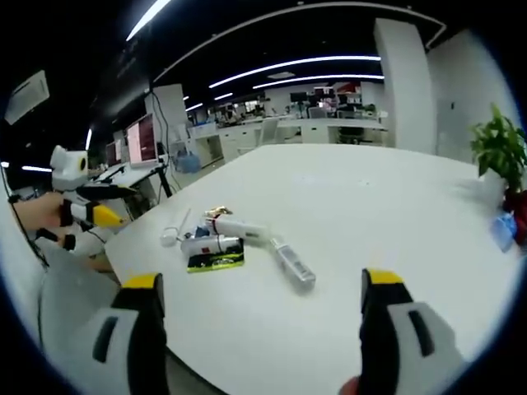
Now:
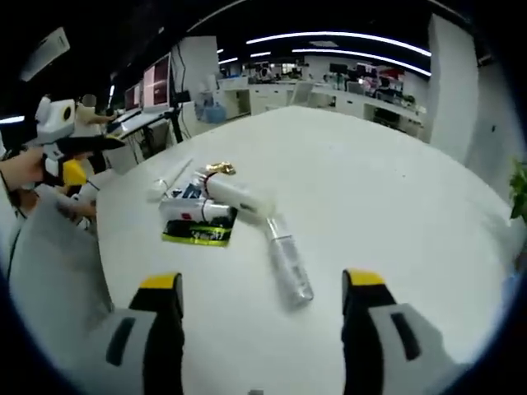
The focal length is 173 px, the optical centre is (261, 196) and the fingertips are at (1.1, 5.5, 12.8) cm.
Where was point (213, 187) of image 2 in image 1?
[221, 225]
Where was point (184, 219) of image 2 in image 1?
[203, 253]
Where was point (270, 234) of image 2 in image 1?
[274, 249]
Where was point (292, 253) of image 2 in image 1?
[292, 255]
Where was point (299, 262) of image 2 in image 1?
[299, 259]
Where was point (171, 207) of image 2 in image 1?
[191, 246]
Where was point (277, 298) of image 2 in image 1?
[289, 289]
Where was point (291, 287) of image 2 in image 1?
[296, 277]
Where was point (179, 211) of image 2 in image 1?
[199, 247]
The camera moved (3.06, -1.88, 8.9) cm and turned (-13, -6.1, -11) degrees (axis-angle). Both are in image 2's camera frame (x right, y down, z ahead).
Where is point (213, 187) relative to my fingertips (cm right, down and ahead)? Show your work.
In image 1: (221, 225)
Lens distortion: small
With the camera's turn undone = (221, 225) rotated by (13, 6.1, 11) degrees = (239, 179)
Disparity in x = 239 − 213 = 26 px
Pixels from centre = 239 − 261 = -22 px
Depth = (focal length × move right − pixels from centre × move ahead) ÷ disparity = (173 × 3.06 − (-22) × 8.9) ÷ 26 = (529.38 − (-195.8)) ÷ 26 = 725.18 ÷ 26 = 27.9 cm
Right of the camera ≈ -8.0 cm
Down from the camera ≈ -1.6 cm
From the fingertips = (right, down, depth) − fingertips = (-8.0, -1.6, 27.9) − (1.1, 5.5, 12.8) = (-9.1, -7.1, 15.1) cm
Between the fingers? no
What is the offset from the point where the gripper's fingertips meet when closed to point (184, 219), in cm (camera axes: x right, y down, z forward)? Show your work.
In image 1: (203, 253)
Lens distortion: small
With the camera's turn undone = (203, 253) rotated by (13, 6.1, 11) degrees = (219, 202)
Disparity in x = 219 − 184 = 35 px
Pixels from centre = 219 − 261 = -42 px
Depth = (focal length × move right − pixels from centre × move ahead) ÷ disparity = (173 × 3.06 − (-42) × 8.9) ÷ 35 = (529.38 − (-373.8)) ÷ 35 = 903.18 ÷ 35 = 25.8 cm
Right of the camera ≈ -12.6 cm
Down from the camera ≈ 3.7 cm
From the fingertips = (right, down, depth) − fingertips = (-12.6, 3.7, 25.8) − (1.1, 5.5, 12.8) = (-13.7, -1.8, 13.0) cm
Between the fingers? no
